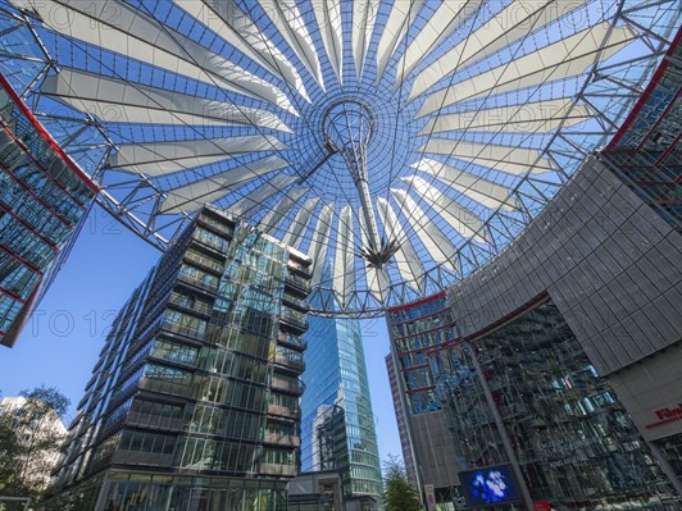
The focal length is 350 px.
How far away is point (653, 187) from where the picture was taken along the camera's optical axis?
89.0ft

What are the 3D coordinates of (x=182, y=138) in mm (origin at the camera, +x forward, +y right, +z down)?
(29163, -13309, -9778)

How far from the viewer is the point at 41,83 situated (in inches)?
947

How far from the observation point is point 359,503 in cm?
4944

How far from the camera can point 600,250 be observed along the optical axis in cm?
2857

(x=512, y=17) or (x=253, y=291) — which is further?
(x=253, y=291)

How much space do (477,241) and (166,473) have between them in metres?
37.7

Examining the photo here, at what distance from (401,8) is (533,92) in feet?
40.8

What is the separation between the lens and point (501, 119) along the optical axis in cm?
2947

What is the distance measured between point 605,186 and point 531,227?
7.77 metres

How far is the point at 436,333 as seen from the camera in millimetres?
46432

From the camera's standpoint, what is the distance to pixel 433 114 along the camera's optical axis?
30.7 m

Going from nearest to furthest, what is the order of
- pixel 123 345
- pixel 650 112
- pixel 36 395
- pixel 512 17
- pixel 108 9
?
pixel 108 9
pixel 512 17
pixel 650 112
pixel 36 395
pixel 123 345

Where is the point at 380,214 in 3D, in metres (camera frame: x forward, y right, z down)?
(41.36, 4.50, -4.77)

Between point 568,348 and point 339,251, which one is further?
point 339,251

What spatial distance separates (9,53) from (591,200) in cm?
4457

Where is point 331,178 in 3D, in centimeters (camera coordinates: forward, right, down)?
(3933, -112, -855)

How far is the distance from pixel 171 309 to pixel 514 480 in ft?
117

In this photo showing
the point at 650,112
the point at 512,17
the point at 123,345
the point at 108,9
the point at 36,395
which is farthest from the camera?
the point at 123,345

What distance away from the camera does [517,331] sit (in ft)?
129

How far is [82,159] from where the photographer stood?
3172 centimetres

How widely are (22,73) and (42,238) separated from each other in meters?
13.3

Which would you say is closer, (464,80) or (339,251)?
(464,80)
